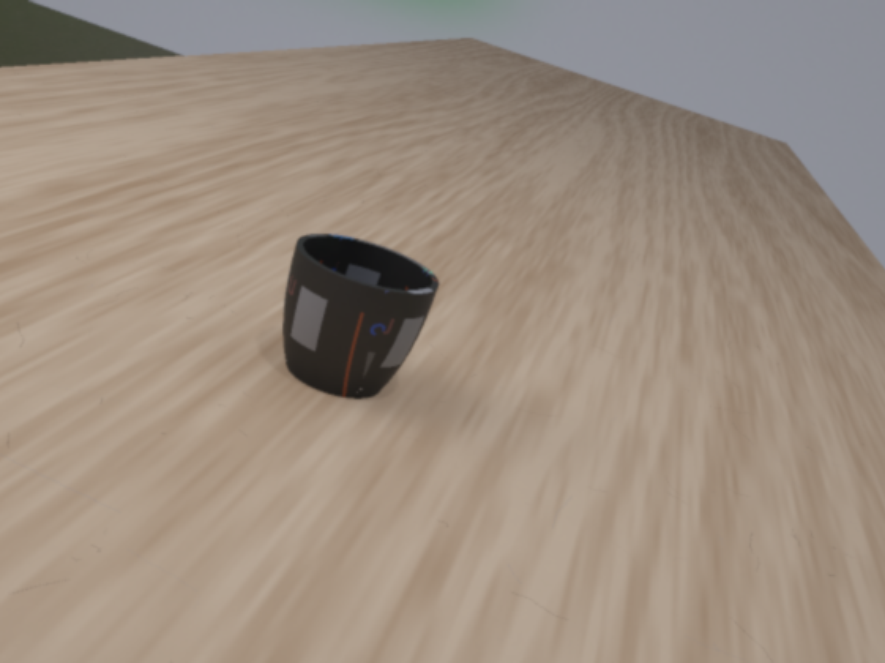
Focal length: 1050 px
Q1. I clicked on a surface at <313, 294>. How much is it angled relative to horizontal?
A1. 87°.

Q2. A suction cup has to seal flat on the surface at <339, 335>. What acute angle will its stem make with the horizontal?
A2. 8°.

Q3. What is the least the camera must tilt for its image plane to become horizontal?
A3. 71°.

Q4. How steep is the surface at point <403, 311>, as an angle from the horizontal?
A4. 88°.

